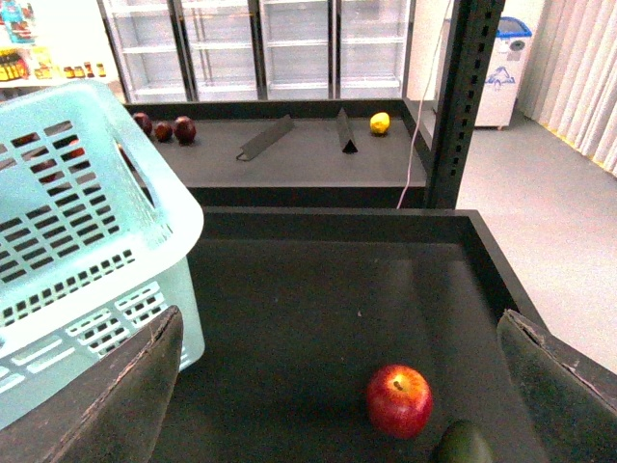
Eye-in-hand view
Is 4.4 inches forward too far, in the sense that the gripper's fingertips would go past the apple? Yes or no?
no
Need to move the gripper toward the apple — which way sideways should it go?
right
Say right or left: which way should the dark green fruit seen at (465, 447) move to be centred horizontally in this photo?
left
